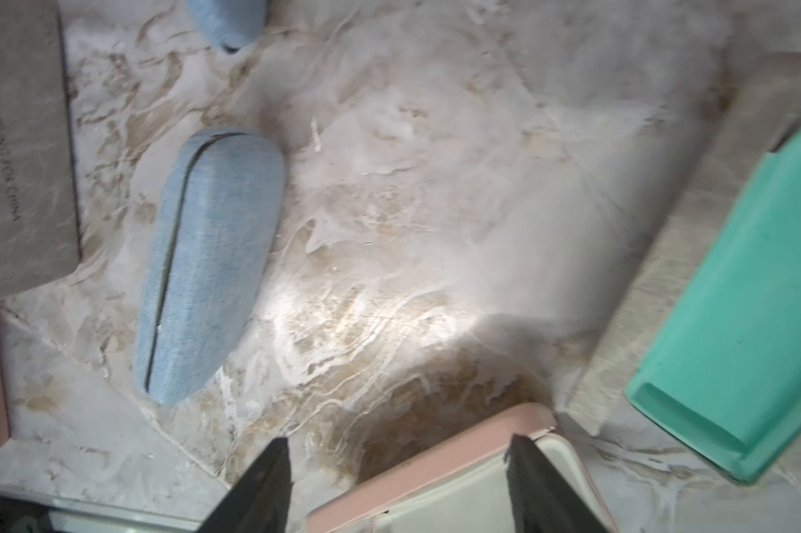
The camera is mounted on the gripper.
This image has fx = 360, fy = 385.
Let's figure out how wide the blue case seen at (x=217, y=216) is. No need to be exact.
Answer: 58 mm
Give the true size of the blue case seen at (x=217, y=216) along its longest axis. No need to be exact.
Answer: 150 mm
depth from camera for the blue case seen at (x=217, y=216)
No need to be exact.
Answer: 170 mm
